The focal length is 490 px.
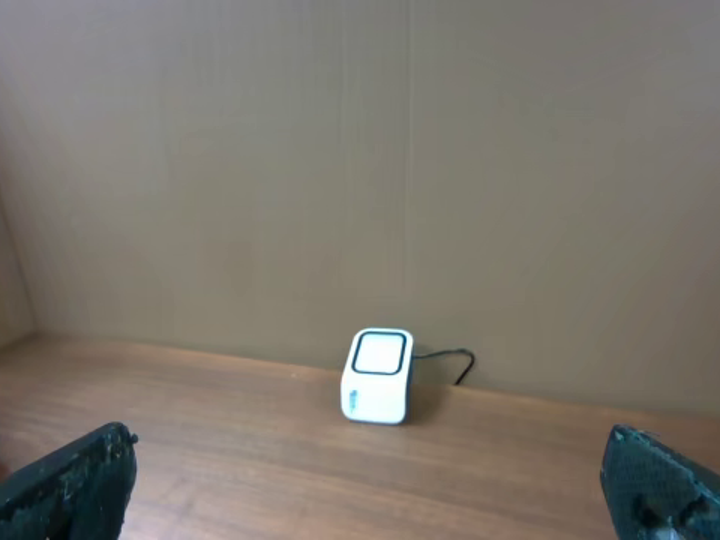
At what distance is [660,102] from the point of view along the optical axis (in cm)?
55.0

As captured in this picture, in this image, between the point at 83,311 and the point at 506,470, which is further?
the point at 83,311

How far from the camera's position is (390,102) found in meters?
0.662

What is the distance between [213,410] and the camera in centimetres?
72.7

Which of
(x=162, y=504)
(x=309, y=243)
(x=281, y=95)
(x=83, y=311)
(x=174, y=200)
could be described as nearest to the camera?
(x=162, y=504)

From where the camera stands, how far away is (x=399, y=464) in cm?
59.0

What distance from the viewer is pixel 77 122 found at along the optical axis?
33.72 inches

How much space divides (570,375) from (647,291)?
0.161 m

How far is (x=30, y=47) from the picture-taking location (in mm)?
836

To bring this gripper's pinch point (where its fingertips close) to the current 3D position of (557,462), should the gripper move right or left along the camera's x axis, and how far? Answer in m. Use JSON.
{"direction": "right", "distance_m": 0.233}

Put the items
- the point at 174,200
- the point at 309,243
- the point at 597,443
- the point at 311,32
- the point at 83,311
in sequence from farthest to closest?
the point at 83,311 → the point at 174,200 → the point at 309,243 → the point at 311,32 → the point at 597,443

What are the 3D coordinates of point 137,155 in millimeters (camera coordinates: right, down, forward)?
(-382, -197, 836)

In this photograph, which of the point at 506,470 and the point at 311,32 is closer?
the point at 506,470

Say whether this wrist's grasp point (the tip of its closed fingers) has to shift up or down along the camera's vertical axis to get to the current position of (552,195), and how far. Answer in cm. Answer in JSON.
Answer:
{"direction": "up", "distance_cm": 13.1}

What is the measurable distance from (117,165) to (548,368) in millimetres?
790

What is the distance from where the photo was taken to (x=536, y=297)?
26.70 inches

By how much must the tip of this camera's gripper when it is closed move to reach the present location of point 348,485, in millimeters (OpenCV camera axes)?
(-14, 215, 468)

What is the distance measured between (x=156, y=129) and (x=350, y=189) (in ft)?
1.147

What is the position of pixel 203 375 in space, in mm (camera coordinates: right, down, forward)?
(-265, 179, 828)

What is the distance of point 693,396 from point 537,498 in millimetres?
295

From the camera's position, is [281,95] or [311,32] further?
[281,95]

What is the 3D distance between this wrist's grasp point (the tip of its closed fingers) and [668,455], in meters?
0.051

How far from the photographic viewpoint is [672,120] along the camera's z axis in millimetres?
552

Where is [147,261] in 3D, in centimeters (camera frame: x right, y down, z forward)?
(-39.5, -1.6, 91.1)

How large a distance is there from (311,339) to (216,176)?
31.4 cm

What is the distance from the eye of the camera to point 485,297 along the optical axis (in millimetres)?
706

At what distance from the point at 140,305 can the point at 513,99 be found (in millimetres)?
768
